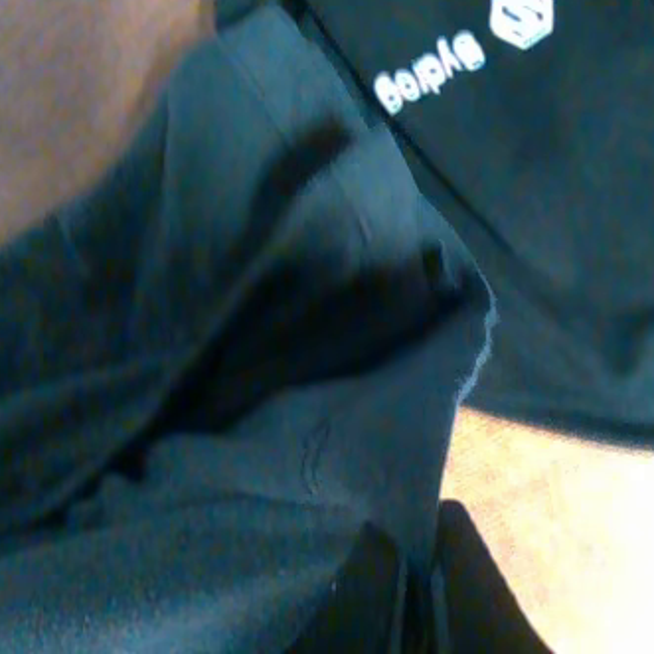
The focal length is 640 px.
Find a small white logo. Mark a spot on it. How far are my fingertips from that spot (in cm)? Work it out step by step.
Where the fingertips would meet: pixel (415, 531), depth ≈ 9.5 cm
Small white logo: pixel (522, 14), depth ≈ 24.5 cm
Forward = object depth - fingertip depth = 24.5 - 9.5 = 15.0 cm
Right of the fingertips ≈ 4.1 cm
Down from the fingertips ≈ -14.3 cm
Straight-line distance = √(forward² + right² + down²) = √(15.0² + 4.1² + (-14.3)²) = 21.1 cm
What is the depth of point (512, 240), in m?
0.25
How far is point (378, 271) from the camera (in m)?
0.25
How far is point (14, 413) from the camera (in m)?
0.29
